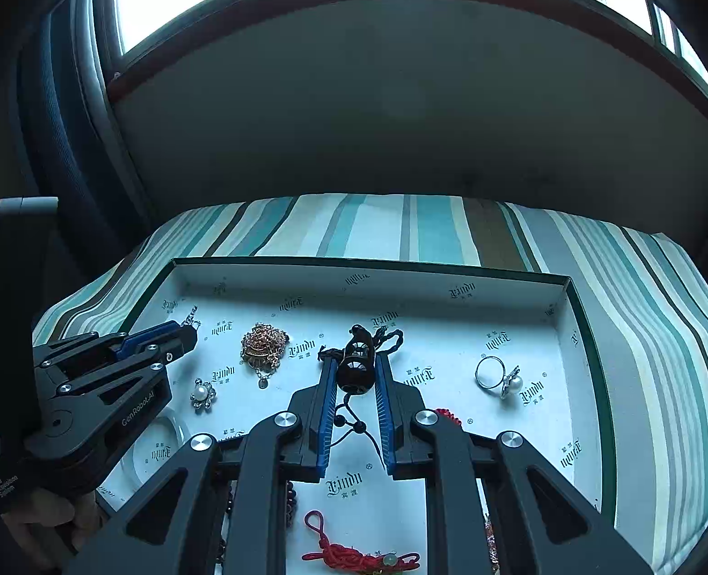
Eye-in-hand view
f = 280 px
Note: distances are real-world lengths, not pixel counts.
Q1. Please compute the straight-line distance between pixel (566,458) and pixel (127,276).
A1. 0.536 m

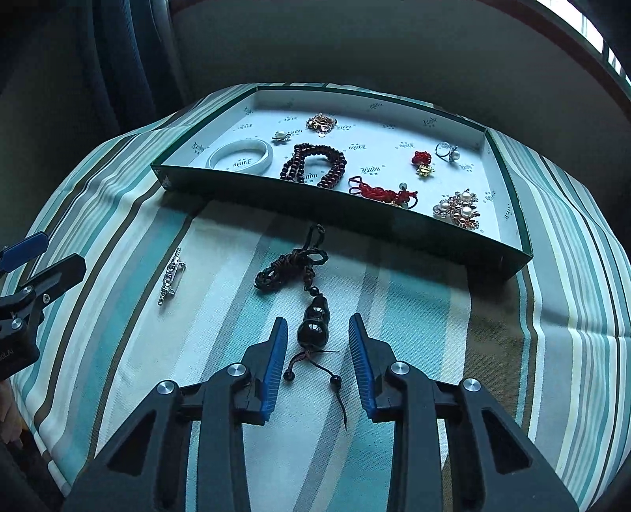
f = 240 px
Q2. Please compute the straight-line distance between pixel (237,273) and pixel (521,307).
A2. 0.211 m

